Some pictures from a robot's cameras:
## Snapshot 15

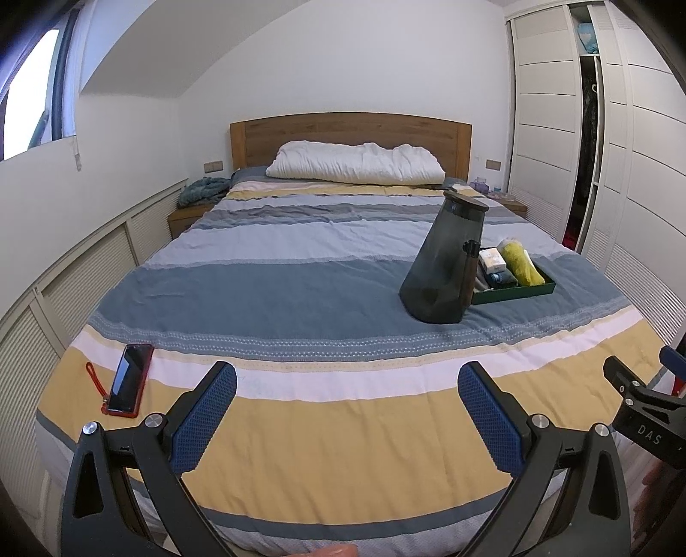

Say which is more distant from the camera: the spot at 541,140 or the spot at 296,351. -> The spot at 541,140.
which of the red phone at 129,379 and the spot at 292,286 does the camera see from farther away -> The spot at 292,286.
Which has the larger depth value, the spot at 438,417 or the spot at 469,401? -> The spot at 438,417.
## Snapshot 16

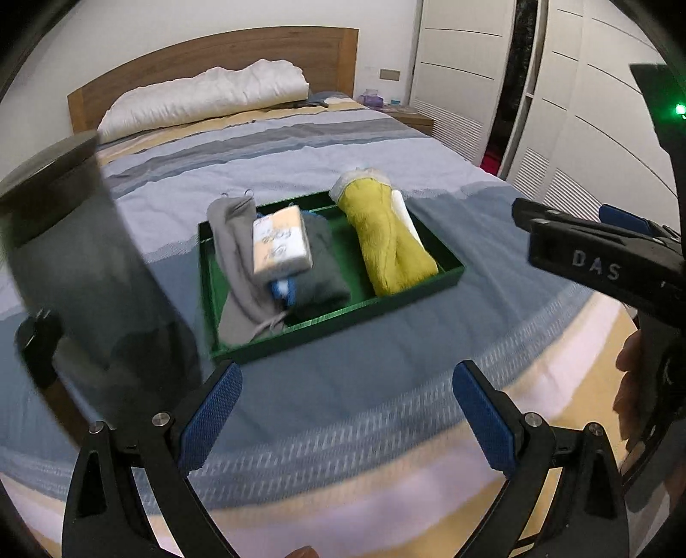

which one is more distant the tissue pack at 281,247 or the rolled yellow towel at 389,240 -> The rolled yellow towel.
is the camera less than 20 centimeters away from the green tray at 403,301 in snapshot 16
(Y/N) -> N.
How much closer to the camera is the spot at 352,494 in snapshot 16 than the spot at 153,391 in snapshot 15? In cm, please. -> 15.6 centimeters.
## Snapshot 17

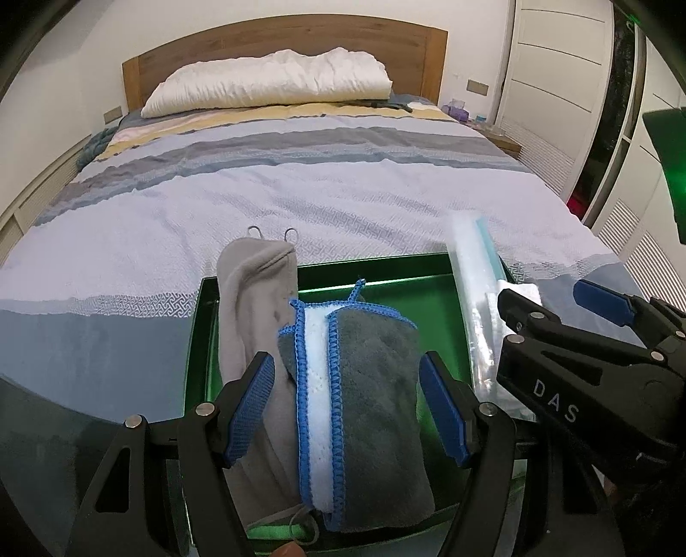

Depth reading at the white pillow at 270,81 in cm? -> 71.6 centimeters.
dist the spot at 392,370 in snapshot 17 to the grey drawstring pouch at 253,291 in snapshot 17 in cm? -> 12.1 centimeters.
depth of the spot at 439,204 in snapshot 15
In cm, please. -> 118.5 centimeters.
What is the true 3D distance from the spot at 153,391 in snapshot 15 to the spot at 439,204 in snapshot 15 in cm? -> 129.4 centimeters.
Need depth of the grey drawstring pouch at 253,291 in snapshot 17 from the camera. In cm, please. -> 19.9 centimeters.
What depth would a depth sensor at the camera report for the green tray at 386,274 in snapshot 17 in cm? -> 24.7 centimeters.
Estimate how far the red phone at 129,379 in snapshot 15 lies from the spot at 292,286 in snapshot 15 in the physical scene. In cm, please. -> 39.0 centimeters.
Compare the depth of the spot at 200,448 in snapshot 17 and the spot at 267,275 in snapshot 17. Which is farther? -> The spot at 267,275 in snapshot 17.
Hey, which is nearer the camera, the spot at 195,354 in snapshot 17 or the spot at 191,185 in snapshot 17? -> The spot at 195,354 in snapshot 17.
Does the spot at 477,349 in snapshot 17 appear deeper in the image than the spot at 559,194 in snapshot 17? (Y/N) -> N.
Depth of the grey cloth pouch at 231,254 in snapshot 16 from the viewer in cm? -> 28.0 centimeters.
